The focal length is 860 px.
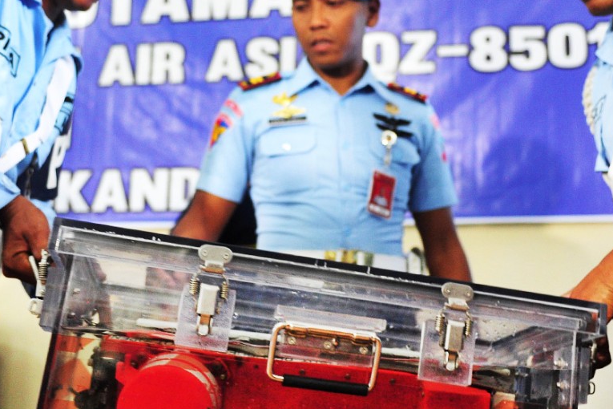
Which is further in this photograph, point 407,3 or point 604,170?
point 407,3

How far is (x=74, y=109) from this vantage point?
9.81ft

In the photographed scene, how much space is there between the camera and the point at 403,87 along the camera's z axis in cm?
280

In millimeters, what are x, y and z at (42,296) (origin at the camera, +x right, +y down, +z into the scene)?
(-355, 123, 1157)

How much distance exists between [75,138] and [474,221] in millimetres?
1391

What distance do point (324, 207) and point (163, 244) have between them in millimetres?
1415

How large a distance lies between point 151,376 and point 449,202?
172 centimetres

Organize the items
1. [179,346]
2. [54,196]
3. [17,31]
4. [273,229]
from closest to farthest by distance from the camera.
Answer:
[179,346]
[17,31]
[54,196]
[273,229]

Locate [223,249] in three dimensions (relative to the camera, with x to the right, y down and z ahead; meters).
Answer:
(-0.11, 0.06, 1.14)

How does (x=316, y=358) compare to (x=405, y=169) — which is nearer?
(x=316, y=358)

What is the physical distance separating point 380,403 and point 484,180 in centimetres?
174

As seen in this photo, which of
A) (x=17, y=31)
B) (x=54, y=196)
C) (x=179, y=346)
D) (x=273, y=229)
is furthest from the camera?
(x=273, y=229)

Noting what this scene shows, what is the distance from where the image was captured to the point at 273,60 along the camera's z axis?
2.92m

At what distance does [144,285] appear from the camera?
1.17 m

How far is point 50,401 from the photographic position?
1.13 metres

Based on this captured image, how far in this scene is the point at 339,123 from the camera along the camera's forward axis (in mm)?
2627

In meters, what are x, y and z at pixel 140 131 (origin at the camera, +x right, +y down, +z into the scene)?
(-0.57, -0.25, 2.97)

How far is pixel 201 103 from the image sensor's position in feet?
9.68

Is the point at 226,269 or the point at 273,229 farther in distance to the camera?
the point at 273,229

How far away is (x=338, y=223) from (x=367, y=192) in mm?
127

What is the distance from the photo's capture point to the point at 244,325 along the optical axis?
3.84 feet

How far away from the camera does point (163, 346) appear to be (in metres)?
1.14

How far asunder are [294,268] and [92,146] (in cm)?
200
